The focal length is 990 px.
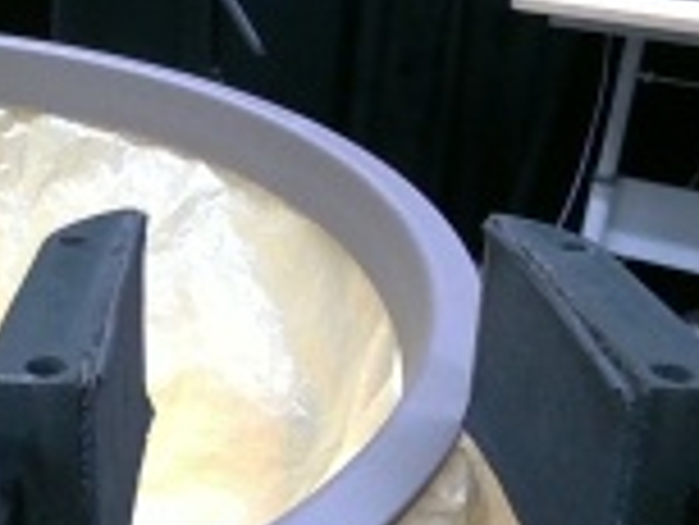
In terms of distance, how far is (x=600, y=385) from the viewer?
8.2cm

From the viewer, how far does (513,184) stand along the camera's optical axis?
2090 mm

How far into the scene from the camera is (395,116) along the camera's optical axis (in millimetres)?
2178

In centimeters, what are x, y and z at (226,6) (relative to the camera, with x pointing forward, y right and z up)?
(152.5, -19.5, 40.0)

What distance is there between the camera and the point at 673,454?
0.078m

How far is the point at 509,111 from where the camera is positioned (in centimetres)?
206.7

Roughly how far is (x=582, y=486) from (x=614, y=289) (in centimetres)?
1.9

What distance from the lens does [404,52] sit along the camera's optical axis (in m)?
2.128

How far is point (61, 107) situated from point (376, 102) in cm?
197.2

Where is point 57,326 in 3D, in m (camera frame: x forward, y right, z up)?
(0.078, -0.024, -0.005)

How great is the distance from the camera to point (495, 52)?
2047 mm

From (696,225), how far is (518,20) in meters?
0.529

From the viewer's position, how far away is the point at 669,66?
180.1cm

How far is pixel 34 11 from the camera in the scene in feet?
4.695

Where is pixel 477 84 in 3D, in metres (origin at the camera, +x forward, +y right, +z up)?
(2.087, 0.256, 0.369)
